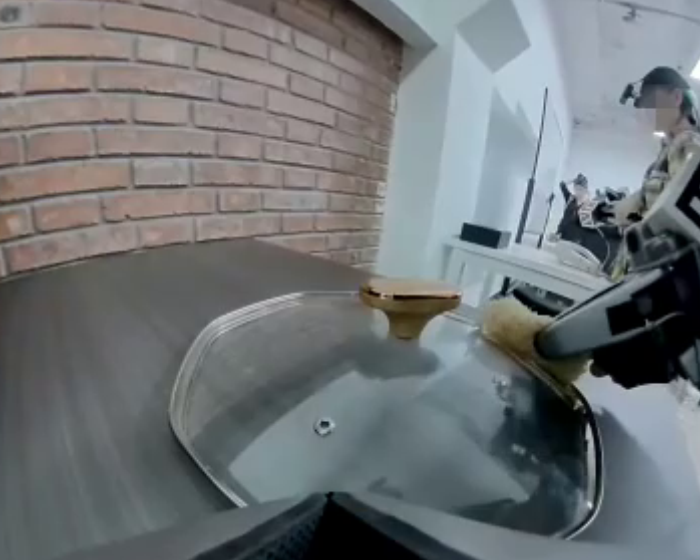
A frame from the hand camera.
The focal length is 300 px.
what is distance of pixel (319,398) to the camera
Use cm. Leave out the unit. 17.3
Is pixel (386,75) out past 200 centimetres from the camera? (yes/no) No
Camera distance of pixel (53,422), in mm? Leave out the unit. 117
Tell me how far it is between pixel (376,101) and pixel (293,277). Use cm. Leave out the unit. 80.8
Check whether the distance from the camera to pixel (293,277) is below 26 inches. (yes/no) Yes
